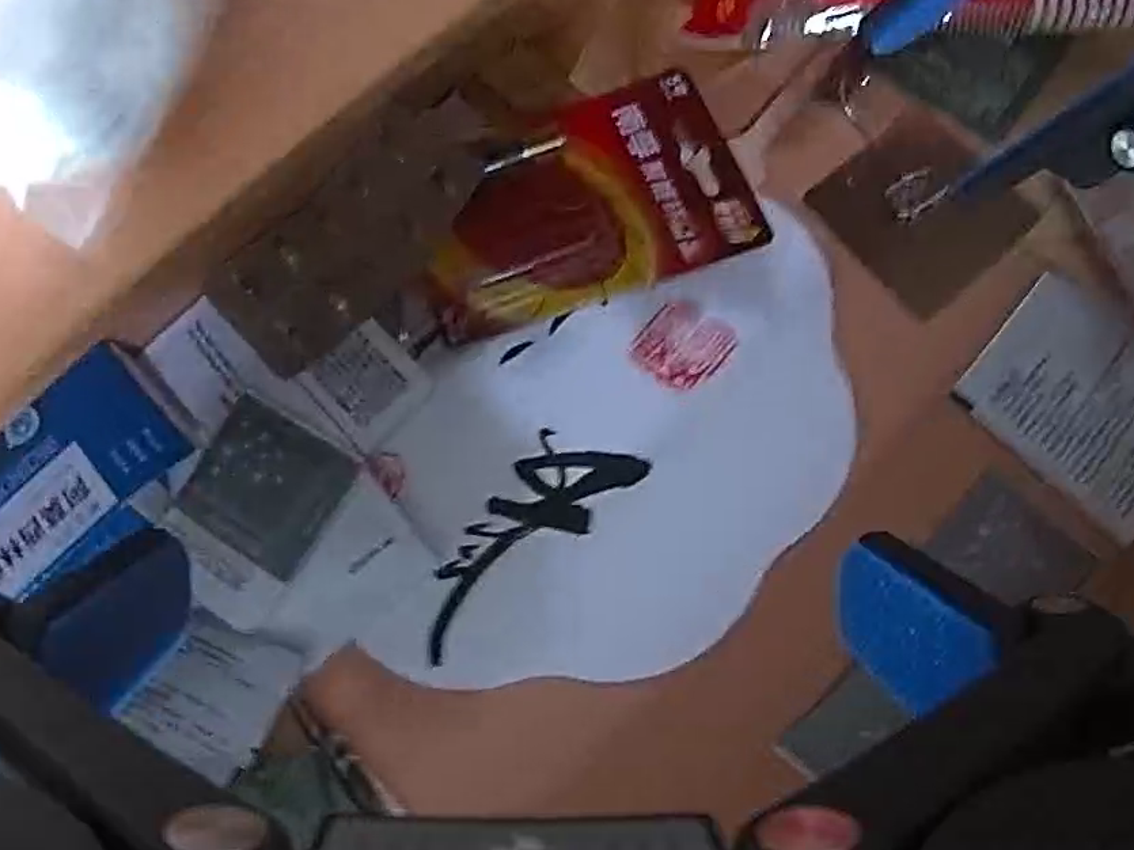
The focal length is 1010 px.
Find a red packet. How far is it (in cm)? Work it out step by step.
Position in the image: (613, 211)
Endpoints: (434, 253), (734, 153)
Size in pixels = √((734 − 434)² + (253 − 153)²) = 316 px
True size ≈ 11.0 cm
Depth = focal length × true size ÷ size in pixels = 1010 × 11.0 ÷ 316 = 35.2 cm
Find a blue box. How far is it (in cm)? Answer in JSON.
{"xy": [44, 496], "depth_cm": 28.8}
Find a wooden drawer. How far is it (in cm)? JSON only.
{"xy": [897, 455], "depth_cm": 29.0}
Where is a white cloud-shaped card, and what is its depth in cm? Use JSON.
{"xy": [628, 471], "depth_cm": 30.0}
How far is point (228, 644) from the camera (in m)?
0.280
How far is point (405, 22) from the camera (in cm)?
13.6
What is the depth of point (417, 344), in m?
0.325
